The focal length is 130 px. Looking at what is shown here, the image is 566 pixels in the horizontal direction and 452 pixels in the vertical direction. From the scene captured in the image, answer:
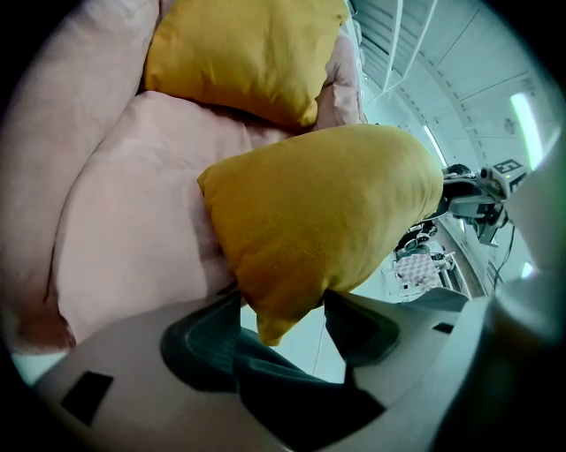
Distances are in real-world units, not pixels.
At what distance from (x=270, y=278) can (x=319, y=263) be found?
3.6 cm

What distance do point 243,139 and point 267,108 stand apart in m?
0.084

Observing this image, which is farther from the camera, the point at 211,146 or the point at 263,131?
the point at 263,131

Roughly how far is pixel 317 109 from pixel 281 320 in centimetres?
41.1

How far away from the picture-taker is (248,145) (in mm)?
252

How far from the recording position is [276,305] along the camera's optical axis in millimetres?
82

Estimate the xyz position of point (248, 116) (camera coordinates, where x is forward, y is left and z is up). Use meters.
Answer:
(0.266, 0.081, 0.272)

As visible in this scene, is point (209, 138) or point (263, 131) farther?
point (263, 131)

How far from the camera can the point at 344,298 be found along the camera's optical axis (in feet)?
0.209

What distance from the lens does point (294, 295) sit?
3.40 inches

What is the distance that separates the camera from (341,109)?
25.3cm

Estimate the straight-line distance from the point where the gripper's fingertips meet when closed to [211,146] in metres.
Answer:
0.246

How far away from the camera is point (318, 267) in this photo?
0.281 feet

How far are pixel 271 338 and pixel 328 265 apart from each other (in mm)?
72

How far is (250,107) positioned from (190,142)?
0.147 meters

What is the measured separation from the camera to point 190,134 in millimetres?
157

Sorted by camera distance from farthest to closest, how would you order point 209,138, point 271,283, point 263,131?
1. point 263,131
2. point 209,138
3. point 271,283

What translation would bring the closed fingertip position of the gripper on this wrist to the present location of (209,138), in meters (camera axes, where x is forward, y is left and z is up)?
(0.078, 0.133, 0.207)

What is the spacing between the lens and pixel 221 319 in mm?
59

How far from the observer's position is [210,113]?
187 mm

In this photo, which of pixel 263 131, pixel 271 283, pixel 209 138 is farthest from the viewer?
pixel 263 131

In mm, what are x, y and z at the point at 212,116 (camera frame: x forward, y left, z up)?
(191, 131, 210)

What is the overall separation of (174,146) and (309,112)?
0.292 metres

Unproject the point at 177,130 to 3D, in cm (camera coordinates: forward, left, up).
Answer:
(13.4, 14.8, 13.7)
